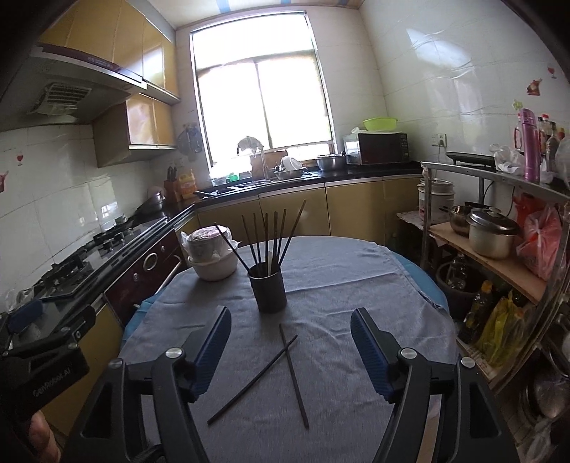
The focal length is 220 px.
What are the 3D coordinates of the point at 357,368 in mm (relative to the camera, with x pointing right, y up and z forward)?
(120, -206, 332)

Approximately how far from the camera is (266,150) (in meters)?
1.791

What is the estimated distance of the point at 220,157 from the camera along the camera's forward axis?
178.7cm

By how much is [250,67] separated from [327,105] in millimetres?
800

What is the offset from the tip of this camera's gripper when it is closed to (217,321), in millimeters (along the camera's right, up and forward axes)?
(-38, 0, -25)

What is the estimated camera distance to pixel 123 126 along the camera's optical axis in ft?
2.858

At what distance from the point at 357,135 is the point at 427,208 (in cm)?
86.3

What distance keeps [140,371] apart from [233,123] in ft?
6.696

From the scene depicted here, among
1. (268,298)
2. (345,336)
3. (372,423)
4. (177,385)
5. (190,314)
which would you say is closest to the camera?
(177,385)

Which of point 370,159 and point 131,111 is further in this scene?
point 370,159

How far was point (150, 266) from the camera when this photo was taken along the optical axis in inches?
29.06

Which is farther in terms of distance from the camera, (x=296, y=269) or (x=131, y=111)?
(x=131, y=111)

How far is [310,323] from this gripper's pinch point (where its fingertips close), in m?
0.355

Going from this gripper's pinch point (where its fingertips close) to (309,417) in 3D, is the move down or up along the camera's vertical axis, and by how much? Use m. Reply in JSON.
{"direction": "down", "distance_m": 0.218}

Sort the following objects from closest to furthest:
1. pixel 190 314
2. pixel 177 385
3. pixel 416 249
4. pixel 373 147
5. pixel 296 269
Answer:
pixel 177 385
pixel 190 314
pixel 296 269
pixel 373 147
pixel 416 249

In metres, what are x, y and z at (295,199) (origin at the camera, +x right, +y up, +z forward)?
(0.044, 0.324, 1.363)

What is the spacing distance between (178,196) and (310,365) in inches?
70.92

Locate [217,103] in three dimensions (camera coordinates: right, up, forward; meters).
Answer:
(-0.647, 1.330, 1.568)

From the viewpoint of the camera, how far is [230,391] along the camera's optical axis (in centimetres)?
32.3

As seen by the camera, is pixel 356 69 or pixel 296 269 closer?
pixel 296 269

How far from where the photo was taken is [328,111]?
164.4 cm

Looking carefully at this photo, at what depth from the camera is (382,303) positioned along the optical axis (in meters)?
0.470

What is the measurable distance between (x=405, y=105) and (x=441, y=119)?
0.455m

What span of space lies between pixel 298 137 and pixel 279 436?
200.5 cm

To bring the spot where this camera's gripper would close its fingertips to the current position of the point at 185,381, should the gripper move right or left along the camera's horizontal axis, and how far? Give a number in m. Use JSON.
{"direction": "left", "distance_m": 0.042}

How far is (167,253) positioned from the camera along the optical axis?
2.945 feet

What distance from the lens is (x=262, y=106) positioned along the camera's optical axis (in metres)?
1.624
